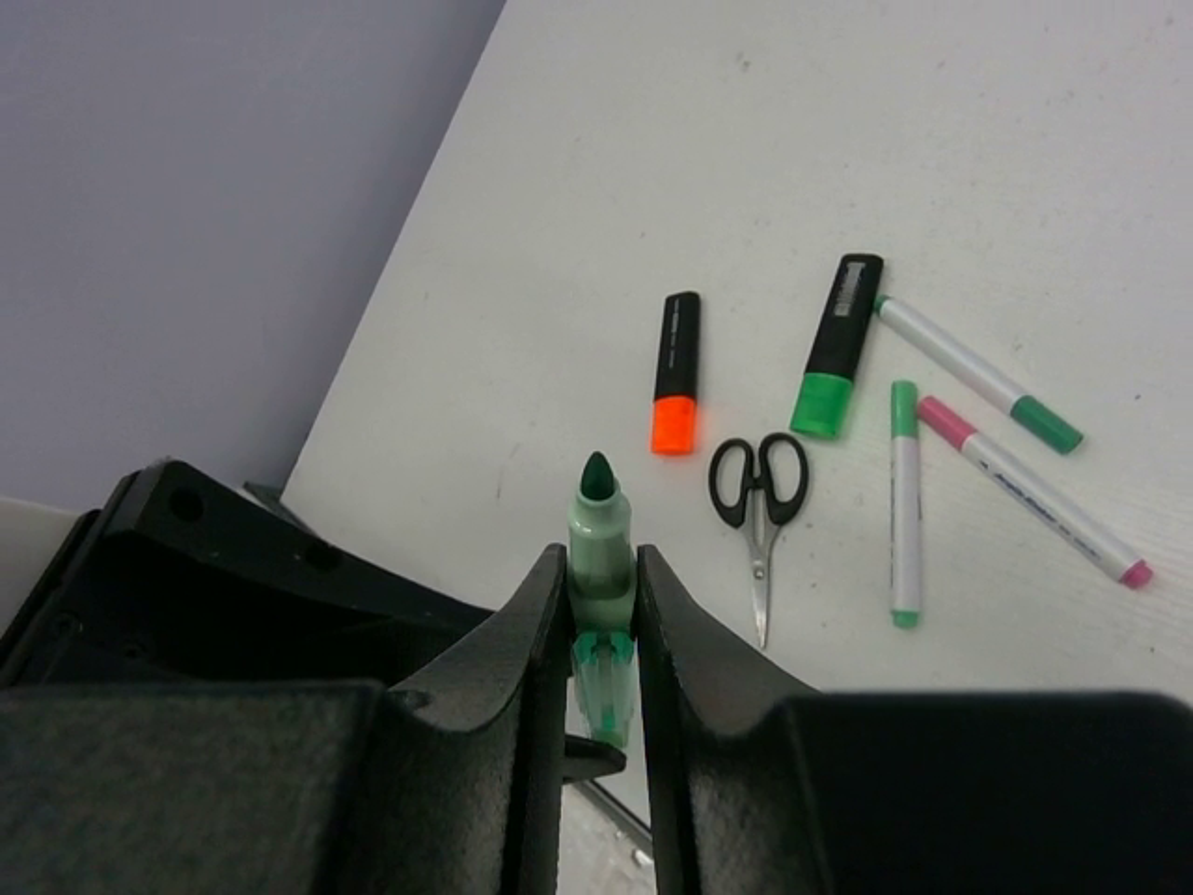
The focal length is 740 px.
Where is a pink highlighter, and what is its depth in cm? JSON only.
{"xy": [1095, 541], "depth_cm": 30.6}
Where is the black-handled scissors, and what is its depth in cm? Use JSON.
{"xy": [780, 511], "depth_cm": 39.5}
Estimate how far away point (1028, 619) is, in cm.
32.1
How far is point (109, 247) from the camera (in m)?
0.566
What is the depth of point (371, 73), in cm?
66.5
